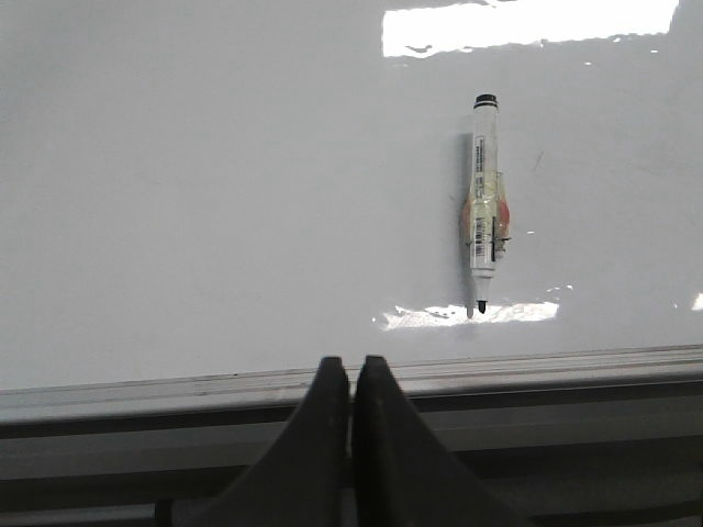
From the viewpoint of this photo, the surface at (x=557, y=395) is 33.3 centimetres away.
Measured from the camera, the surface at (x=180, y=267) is 34.1 centimetres away.
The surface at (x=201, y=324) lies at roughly 33.3 centimetres from the camera.
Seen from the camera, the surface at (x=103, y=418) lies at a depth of 32.1 centimetres.
